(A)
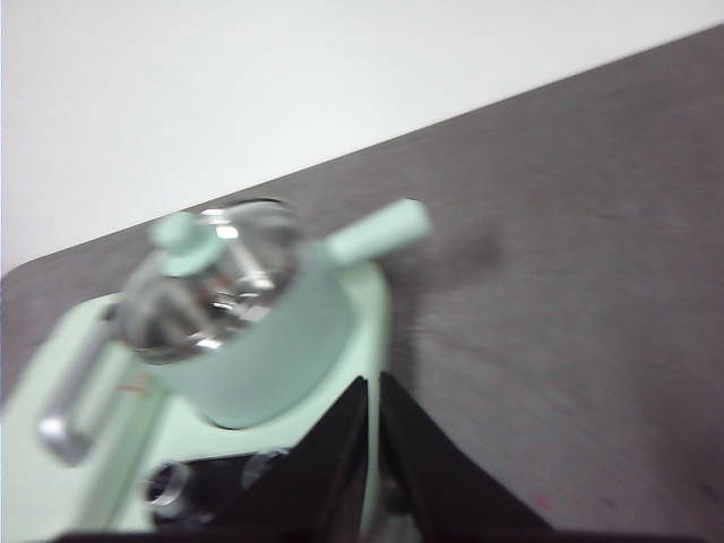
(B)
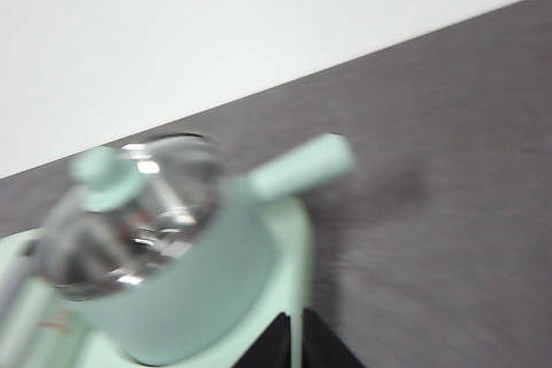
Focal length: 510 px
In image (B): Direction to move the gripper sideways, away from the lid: right.
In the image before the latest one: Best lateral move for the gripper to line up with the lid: left.
